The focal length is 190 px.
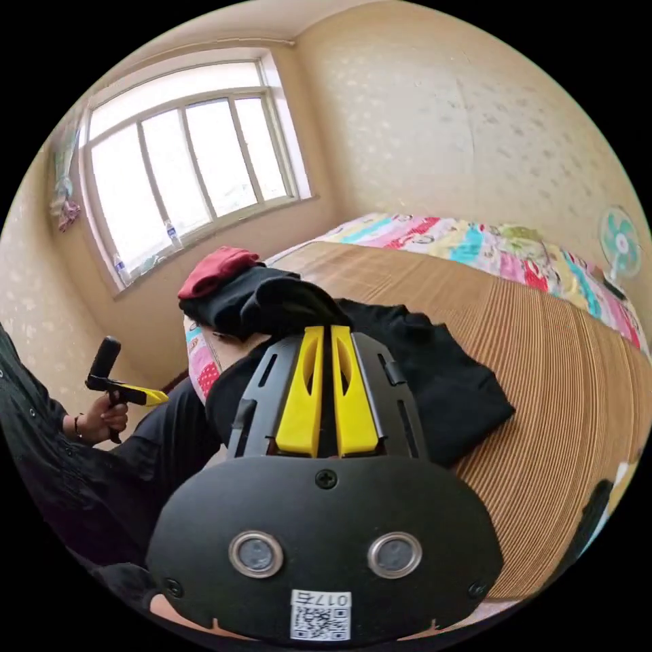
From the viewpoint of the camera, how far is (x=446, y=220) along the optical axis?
1.153 m

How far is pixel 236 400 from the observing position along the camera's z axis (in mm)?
376

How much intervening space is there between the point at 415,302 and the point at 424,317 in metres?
0.114

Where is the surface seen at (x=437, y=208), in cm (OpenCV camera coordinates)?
(90.0, -100.2, 118.7)

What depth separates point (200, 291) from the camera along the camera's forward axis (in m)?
0.620

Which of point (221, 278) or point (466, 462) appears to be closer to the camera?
point (466, 462)

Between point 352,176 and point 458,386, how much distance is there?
208.1 cm

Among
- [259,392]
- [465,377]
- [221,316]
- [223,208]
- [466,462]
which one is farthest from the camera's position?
[223,208]

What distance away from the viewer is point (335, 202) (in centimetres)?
187.0

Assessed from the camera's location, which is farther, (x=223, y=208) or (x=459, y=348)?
(x=223, y=208)

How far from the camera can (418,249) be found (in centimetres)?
82.9

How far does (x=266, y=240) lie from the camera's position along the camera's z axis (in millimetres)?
1621

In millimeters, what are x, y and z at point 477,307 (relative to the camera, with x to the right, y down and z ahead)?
(446, -73, 452)

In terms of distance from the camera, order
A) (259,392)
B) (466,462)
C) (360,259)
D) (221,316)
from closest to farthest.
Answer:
(259,392) < (466,462) < (221,316) < (360,259)

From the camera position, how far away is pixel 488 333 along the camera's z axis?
37.6 centimetres

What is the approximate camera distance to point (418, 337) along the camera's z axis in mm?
401

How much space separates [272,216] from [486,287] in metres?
1.778

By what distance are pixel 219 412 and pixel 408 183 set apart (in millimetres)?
1918

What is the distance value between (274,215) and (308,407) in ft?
6.399

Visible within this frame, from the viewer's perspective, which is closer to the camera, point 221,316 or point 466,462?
point 466,462

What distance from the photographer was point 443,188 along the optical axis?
3.443ft

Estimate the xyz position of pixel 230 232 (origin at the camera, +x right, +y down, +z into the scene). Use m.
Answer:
(-0.840, -0.870, 1.406)

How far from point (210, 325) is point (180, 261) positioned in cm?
106.0
